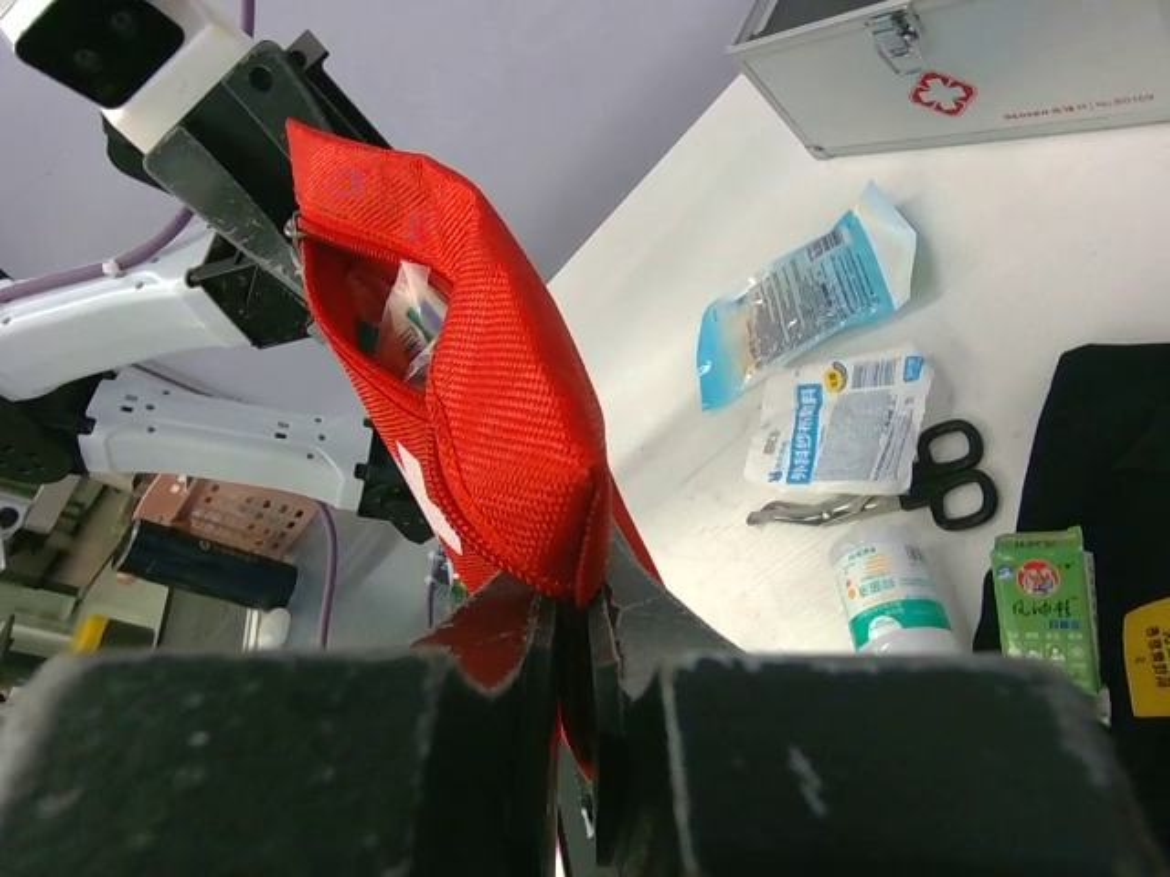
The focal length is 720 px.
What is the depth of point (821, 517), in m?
0.420
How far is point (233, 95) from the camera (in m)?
0.243
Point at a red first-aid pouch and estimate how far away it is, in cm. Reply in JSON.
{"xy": [498, 446], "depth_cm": 10.3}
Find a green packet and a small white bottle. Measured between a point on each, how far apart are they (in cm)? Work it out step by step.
Green packet: at (1042, 570), depth ≈ 29.1 cm
Small white bottle: at (896, 611), depth ≈ 32.6 cm
Difference across the image ≈ 5.1 cm
Depth difference = 32.6 - 29.1 = 3.5 cm
Straight-line distance = √(difference across the image² + depth difference²) = √(5.1² + 3.5²) = 6.2 cm
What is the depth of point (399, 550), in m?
0.783
